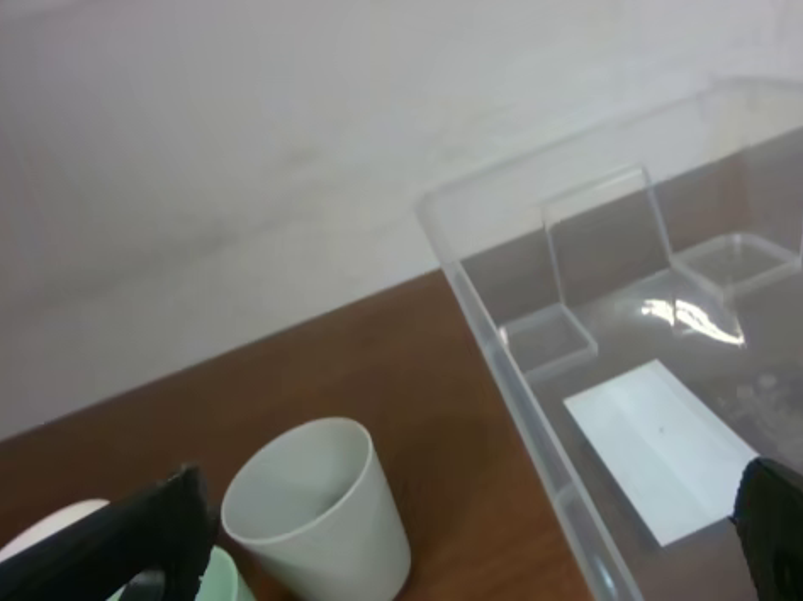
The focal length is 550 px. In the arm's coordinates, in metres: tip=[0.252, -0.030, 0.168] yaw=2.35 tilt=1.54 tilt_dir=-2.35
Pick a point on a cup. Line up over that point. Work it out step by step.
Cup: pixel (318, 549)
Spot straight below the gripper: below the picture
Gap right in the picture ≈ -0.110 m
Gap up in the picture ≈ 0.096 m
Picture right, in the arm's axes = (cos(yaw), sin(yaw)) = (cos(2.35), sin(2.35)) = (-0.703, 0.711)
Picture up, in the arm's axes = (-sin(yaw), cos(yaw)) = (-0.711, -0.703)
Move = gap right · picture right + gap up · picture up = -0.110 · (-0.703, 0.711) + 0.096 · (-0.711, -0.703) = (0.009, -0.146) m
Goal = tip + move = (0.252, -0.030) + (0.009, -0.146) = (0.261, -0.176) m
Distance to move = √(0.009² + (-0.146)²) = 0.146 m
Lined up to begin with (within 0.02 m)? 0.146 ≥ 0.02, so no
